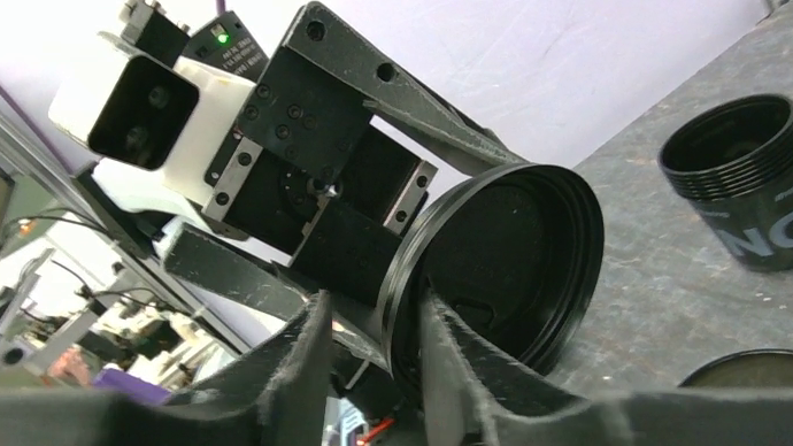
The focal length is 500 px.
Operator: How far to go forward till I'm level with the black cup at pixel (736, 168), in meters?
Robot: 0.168
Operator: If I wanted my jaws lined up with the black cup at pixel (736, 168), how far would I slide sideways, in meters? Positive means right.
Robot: 0.240
